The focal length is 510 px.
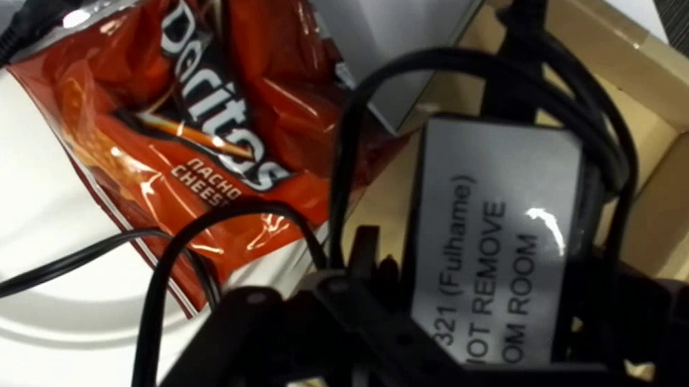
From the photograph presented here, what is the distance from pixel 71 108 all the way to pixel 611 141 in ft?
0.618

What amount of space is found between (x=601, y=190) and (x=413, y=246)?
0.174ft

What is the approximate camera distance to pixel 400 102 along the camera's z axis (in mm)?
235

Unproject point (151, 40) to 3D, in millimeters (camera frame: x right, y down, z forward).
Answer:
(-73, -58, 197)

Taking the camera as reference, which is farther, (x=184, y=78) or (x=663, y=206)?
(x=663, y=206)

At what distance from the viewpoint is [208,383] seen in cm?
9.0

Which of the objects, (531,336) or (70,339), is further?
(70,339)

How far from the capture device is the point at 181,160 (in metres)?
0.198

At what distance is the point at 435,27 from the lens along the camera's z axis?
23.5cm

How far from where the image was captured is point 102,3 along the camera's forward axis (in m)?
0.229

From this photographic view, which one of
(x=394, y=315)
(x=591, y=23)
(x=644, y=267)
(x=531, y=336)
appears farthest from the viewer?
(x=644, y=267)

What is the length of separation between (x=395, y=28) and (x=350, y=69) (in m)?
0.028

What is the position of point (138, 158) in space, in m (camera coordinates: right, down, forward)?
(-0.078, -0.013, 0.197)

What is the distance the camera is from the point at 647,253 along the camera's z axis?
23.4 centimetres

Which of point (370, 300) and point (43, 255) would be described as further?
point (43, 255)

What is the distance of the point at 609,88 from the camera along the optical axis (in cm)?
23.1

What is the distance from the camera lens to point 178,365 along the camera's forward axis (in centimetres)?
9.5

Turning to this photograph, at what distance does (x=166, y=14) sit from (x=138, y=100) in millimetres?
34

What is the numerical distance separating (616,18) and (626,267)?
9.9 cm

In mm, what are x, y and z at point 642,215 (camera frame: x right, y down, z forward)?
(148, 11, 243)

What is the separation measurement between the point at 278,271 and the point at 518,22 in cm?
16.5

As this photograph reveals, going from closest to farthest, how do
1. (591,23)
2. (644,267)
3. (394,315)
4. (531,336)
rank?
(394,315), (531,336), (591,23), (644,267)

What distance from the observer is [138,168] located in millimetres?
199
